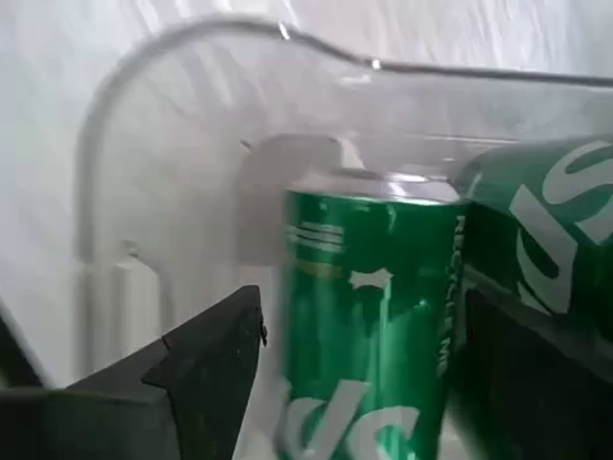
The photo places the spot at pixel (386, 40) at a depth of 18.4cm.
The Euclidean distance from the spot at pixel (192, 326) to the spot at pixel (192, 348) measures 1.0cm.
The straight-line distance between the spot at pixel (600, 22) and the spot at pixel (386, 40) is 10.0cm.
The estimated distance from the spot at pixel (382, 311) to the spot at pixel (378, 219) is 2.2cm.
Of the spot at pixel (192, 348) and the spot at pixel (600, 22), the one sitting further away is the spot at pixel (600, 22).
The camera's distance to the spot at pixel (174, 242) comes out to 19.9cm.
